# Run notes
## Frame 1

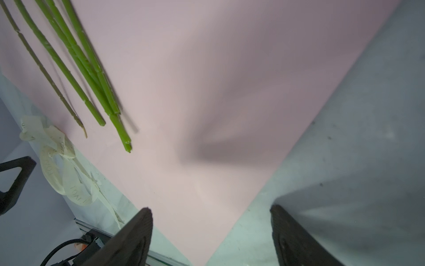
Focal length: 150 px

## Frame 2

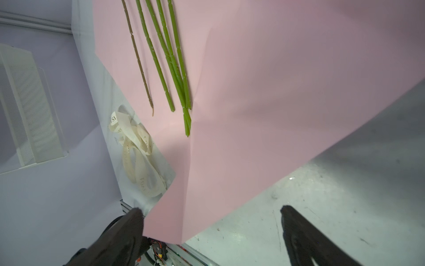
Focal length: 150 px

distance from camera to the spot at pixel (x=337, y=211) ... 11.2 cm
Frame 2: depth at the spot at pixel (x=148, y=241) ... 43.1 cm
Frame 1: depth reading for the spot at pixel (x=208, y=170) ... 11.1 cm
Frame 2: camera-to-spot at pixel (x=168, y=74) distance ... 22.1 cm
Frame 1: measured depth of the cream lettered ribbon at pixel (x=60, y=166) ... 32.4 cm
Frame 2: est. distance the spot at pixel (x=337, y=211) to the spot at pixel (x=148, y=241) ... 48.7 cm
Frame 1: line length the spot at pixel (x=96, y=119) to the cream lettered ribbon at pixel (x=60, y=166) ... 26.7 cm
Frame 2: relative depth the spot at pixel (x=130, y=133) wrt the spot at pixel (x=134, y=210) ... 25.3 cm
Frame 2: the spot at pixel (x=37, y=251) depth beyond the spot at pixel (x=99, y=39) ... 10.2 cm
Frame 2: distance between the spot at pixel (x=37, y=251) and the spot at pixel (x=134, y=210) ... 75.9 cm
